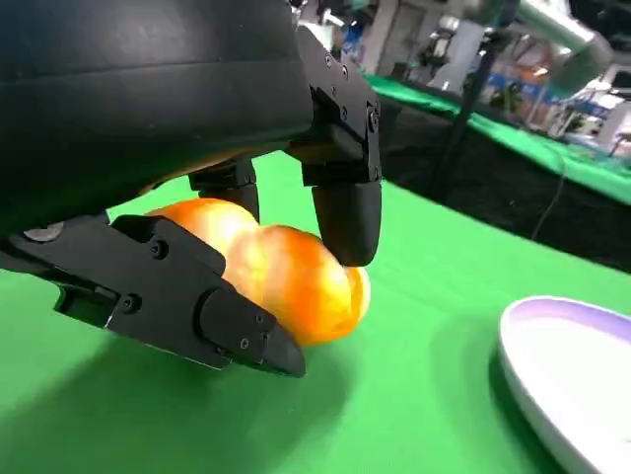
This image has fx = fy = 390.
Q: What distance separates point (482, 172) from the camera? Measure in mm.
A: Approximately 830 mm
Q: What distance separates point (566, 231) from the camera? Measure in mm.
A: Approximately 812 mm
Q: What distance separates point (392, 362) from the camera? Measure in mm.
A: Approximately 212 mm
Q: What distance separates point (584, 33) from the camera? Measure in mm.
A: Approximately 1228 mm
